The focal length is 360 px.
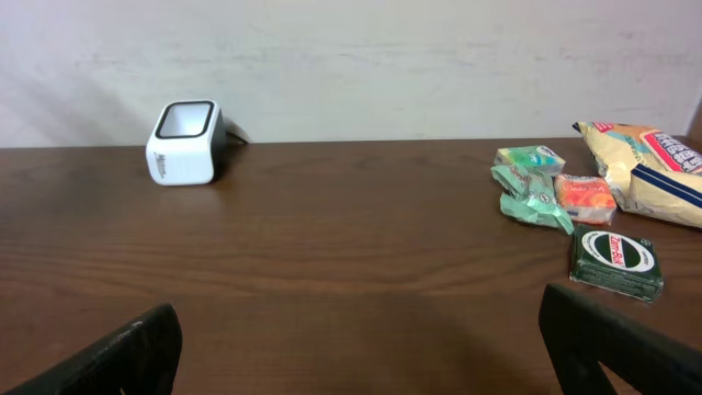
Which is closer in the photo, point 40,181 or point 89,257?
point 89,257

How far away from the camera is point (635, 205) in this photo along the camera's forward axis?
39.4 cm

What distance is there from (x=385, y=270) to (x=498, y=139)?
0.383 meters

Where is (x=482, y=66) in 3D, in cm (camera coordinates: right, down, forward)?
(20.9, -20.2, 55.1)

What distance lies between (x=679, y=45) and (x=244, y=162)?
2.254 ft

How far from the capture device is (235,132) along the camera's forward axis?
2.013 feet

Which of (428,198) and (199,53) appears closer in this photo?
(428,198)

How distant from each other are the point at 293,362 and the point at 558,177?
1.220 ft

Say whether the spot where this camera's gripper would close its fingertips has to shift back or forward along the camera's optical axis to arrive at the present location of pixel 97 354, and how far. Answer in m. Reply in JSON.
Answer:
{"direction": "back", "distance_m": 0.027}

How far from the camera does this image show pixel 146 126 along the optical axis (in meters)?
0.612

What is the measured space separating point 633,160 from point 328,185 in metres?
0.384

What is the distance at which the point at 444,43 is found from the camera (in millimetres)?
535

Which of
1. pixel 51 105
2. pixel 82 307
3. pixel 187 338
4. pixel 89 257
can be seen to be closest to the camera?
pixel 187 338

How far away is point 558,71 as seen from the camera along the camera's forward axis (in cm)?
55.4

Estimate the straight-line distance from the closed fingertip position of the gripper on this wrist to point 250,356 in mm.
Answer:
210

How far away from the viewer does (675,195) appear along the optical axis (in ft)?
1.216

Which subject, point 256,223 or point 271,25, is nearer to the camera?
point 256,223

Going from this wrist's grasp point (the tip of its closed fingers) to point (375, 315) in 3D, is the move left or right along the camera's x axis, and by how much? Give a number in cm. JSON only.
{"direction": "right", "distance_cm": 2.4}

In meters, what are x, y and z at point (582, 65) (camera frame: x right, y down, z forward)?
(0.367, -0.204, 0.550)

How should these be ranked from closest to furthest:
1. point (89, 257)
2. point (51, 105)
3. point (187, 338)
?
point (187, 338)
point (89, 257)
point (51, 105)

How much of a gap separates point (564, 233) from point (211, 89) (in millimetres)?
540

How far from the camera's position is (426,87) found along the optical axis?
1.865 feet

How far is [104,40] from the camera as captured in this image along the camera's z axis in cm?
54.0

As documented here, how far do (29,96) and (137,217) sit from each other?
0.367 metres

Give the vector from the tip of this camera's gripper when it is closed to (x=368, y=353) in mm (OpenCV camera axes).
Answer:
(16, 85, 174)

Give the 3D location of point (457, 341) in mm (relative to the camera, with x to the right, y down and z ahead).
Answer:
(85, 113, 274)

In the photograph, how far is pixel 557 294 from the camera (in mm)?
86
